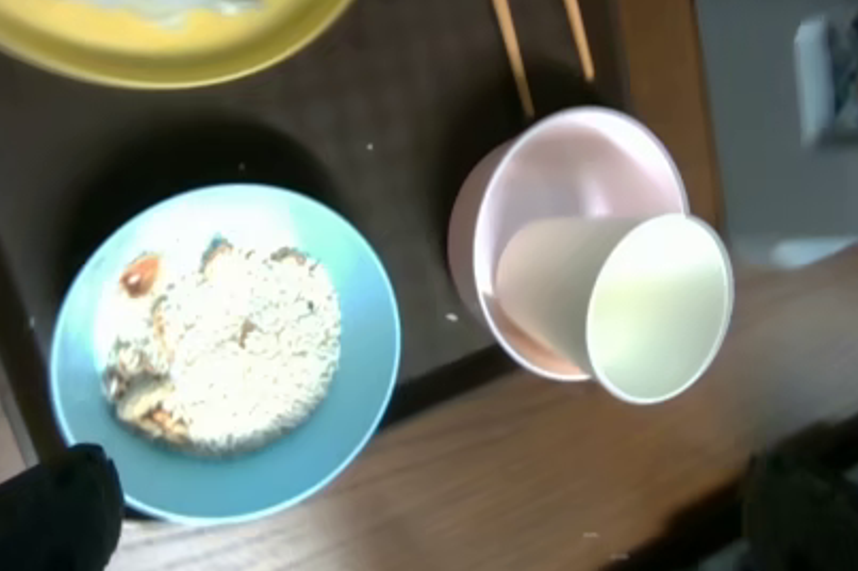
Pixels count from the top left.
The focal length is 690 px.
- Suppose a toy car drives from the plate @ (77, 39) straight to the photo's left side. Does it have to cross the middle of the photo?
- No
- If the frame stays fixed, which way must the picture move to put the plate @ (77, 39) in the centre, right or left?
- Right
